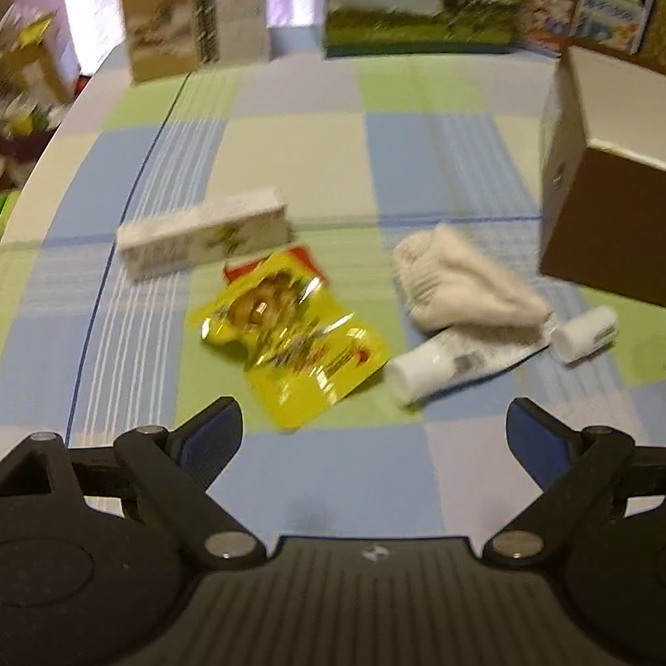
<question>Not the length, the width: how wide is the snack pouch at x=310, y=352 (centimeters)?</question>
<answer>7.2 centimeters</answer>
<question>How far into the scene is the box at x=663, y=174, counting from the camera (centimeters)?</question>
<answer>27.3 centimeters</answer>
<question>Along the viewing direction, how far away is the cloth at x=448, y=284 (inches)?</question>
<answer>11.6 inches</answer>
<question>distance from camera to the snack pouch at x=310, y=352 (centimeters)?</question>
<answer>29.0 centimeters</answer>
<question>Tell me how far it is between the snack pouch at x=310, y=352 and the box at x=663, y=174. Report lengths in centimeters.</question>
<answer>25.3 centimeters</answer>
